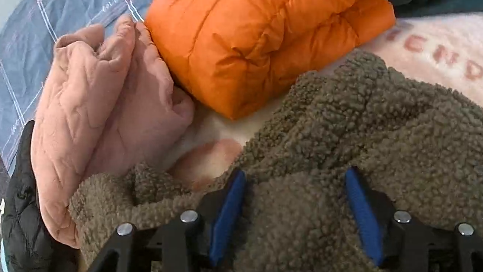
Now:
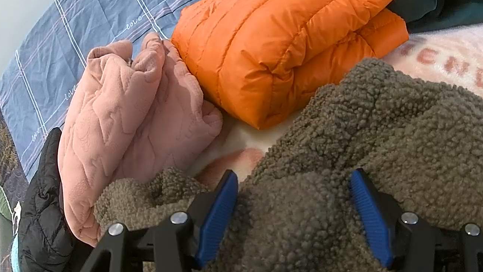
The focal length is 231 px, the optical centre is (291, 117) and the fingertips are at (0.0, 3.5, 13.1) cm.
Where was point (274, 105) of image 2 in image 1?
[248, 93]
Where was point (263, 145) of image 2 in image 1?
[238, 136]
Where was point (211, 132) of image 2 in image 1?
[182, 122]
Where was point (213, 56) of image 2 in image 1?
[184, 40]
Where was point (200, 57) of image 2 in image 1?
[171, 41]
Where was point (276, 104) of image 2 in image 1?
[251, 92]
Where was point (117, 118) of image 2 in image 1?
[84, 113]
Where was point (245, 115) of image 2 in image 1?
[217, 104]
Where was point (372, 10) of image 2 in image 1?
out of view
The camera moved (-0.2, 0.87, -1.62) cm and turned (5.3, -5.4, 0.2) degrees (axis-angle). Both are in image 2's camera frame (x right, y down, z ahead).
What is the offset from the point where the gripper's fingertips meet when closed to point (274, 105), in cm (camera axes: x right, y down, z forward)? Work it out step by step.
In image 1: (248, 93)
Lens distortion: small
Without the rotation = (248, 93) rotated by (-5.3, 5.4, -0.2) degrees = (270, 115)
Parallax in y = 115 - 105 = 10 px
Pixels from centre = 115 - 117 = -2 px
Depth = (focal length × move down - pixels from centre × move ahead) / parallax = (231 × 0.87 - (-2) × (-1.62)) / 10 = (200.97 - 3.24) / 10 = 197.73 / 10 = 19.8 cm
Right of the camera = (x - centre x) × depth / focal length = (274 - 291) × 19.8 / 231 = -1.5 cm
Down from the camera = (y - centre y) × depth / focal length = (105 - 117) × 19.8 / 231 = -1.0 cm
From the fingertips = (right, down, depth) - fingertips = (-1.5, -1.0, 19.8) - (0.0, 3.5, 13.1) = (-1.5, -4.5, 6.7) cm
Would the fingertips close on that exact spot? no
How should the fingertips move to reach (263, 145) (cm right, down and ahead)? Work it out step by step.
In image 1: (238, 136)
Lens distortion: small
Without the rotation = (238, 136) rotated by (-5.3, 5.4, -0.2) degrees = (260, 157)
Parallax in y = 157 - 145 = 12 px
Pixels from centre = 157 - 117 = 40 px
Depth = (focal length × move down - pixels from centre × move ahead) / parallax = (231 × 0.87 - 40 × (-1.62)) / 12 = (200.97 - (-64.8)) / 12 = 265.77 / 12 = 22.1 cm
Right of the camera = (x - centre x) × depth / focal length = (263 - 291) × 22.1 / 231 = -2.7 cm
Down from the camera = (y - centre y) × depth / focal length = (145 - 117) × 22.1 / 231 = 2.7 cm
From the fingertips = (right, down, depth) - fingertips = (-2.7, 2.7, 22.1) - (0.0, 3.5, 13.1) = (-2.7, -0.8, 9.0) cm
Would the fingertips close on that exact spot? no
